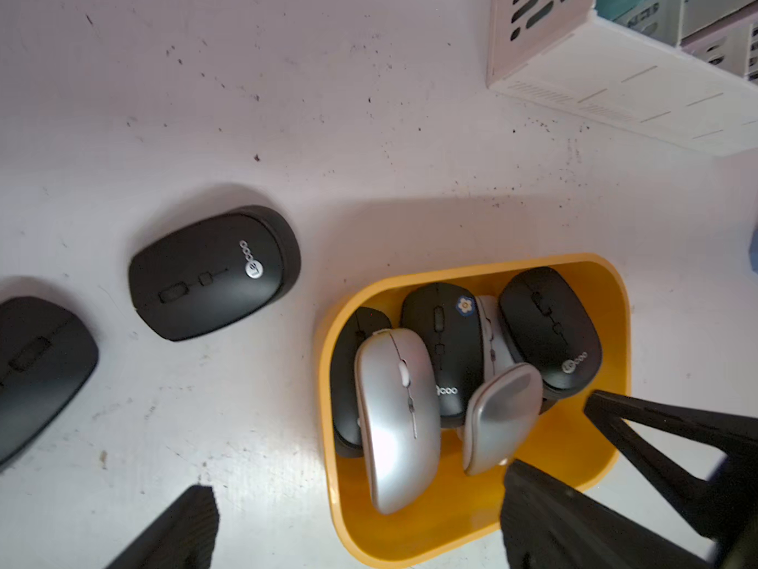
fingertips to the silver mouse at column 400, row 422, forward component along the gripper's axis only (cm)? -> 10.3
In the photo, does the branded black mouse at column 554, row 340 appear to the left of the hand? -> no
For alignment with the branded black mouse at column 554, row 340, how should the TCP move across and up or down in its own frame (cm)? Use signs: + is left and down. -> -14.1, 5.5
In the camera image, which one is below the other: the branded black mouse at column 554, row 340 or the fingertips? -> the fingertips
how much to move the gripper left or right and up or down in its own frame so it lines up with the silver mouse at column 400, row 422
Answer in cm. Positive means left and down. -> -2.6, 7.2
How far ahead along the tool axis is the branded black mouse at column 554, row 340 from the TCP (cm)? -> 16.0
